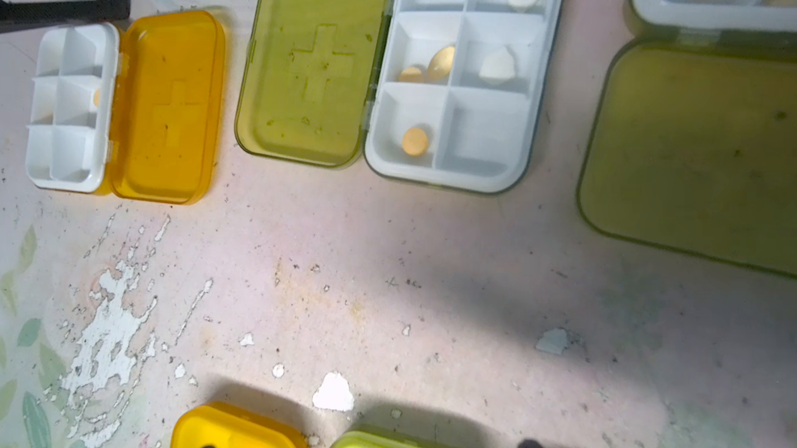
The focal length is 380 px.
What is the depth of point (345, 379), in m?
0.18
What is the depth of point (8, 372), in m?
0.26
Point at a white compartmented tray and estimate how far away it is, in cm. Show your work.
Position in the image: (475, 117)
Opposite edges: (388, 40), (545, 72)
Span in the image = √((545 - 388)² + (72 - 40)²) = 160 px
Physical span ≈ 6.6 cm
Depth = focal length × physical span / span in the image = 380 × 6.6 / 160 = 15.7 cm
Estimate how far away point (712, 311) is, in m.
0.14
